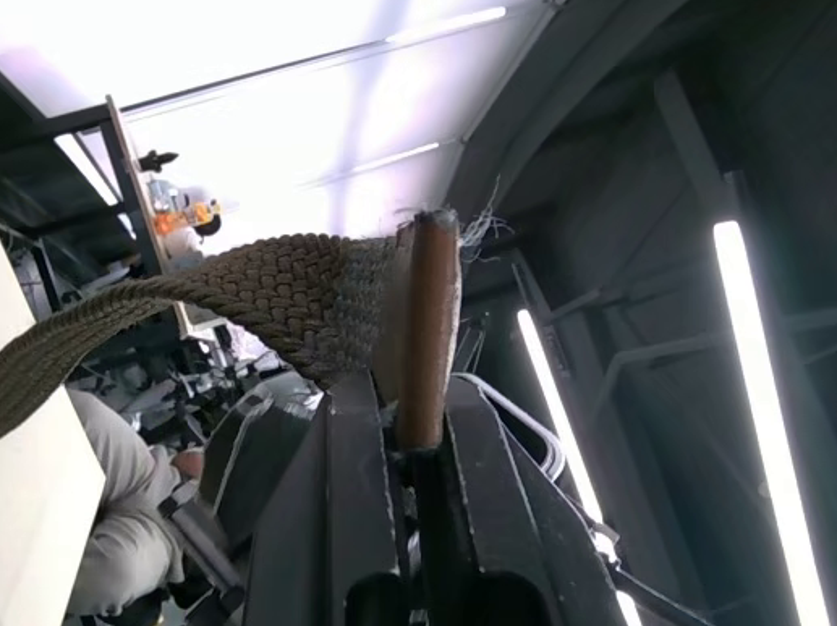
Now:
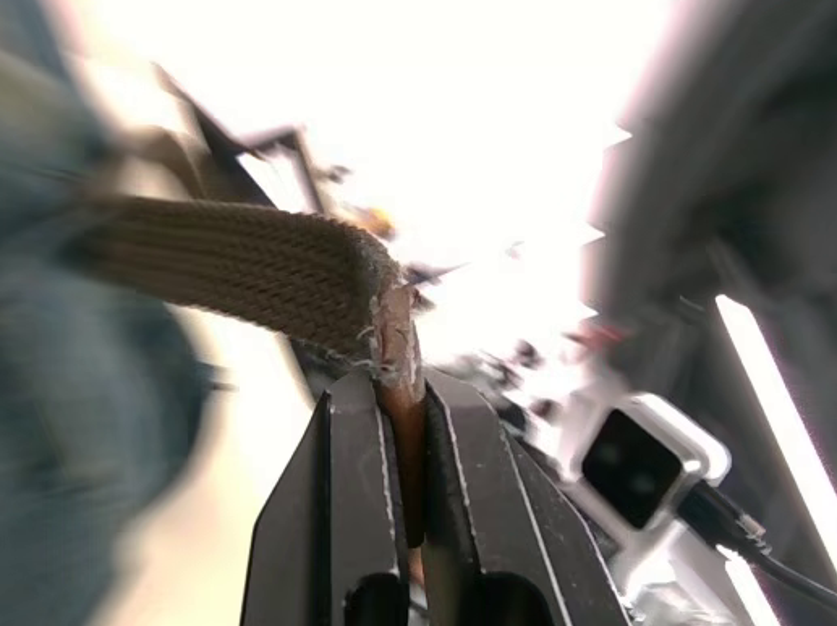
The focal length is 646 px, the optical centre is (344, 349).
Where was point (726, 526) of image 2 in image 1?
hidden
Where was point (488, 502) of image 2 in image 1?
on the gripper
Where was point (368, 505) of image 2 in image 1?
on the gripper
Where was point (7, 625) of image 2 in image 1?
out of view
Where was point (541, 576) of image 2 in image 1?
on the gripper
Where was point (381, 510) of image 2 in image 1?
on the gripper
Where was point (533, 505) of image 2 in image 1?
on the gripper
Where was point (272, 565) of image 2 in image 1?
on the gripper
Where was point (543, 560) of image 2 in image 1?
on the gripper
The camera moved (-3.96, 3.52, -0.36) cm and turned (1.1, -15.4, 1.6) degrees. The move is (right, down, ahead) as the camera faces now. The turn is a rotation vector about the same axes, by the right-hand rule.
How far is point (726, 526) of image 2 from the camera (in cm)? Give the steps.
Match in image 1: hidden, so can't triangulate
Depth ≈ 24.2 cm
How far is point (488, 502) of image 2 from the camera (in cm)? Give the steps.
Match in image 1: it moves with the camera, so can't triangulate
Depth ≈ 6.6 cm
